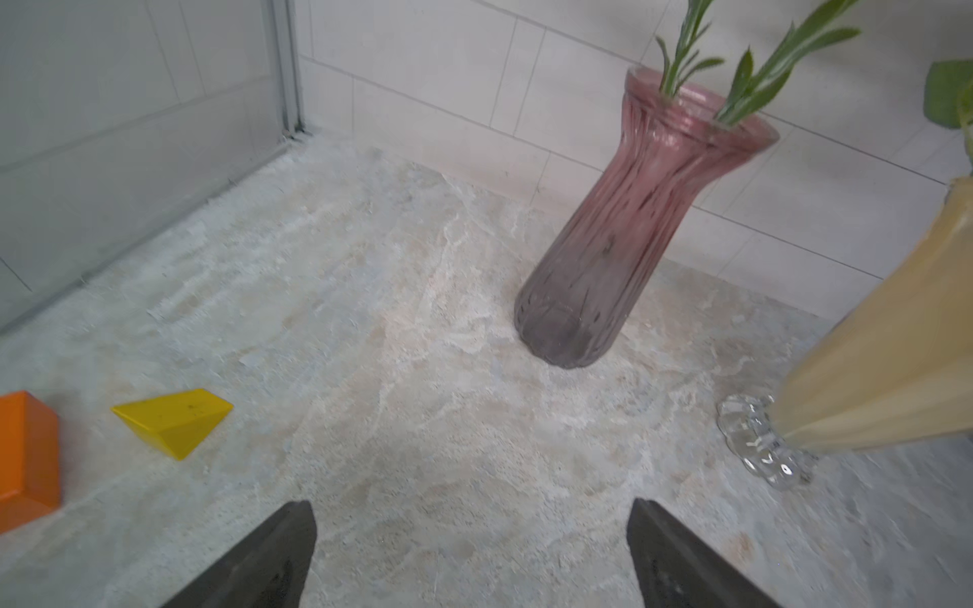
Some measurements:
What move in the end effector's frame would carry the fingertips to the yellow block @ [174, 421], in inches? You'd move 7 inches to the left, 2 inches down and 3 inches forward.
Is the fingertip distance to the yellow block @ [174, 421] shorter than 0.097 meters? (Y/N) N
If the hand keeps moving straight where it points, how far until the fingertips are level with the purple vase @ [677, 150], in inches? Close to 7 inches.
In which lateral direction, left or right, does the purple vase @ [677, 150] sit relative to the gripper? Looks like right.
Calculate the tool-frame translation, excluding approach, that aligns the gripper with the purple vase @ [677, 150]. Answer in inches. Aligning the claw with the purple vase @ [677, 150] in gripper coordinates takes 5 inches to the right and 3 inches up.
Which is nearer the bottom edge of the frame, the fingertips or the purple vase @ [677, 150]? The fingertips are closer to the bottom edge than the purple vase @ [677, 150].
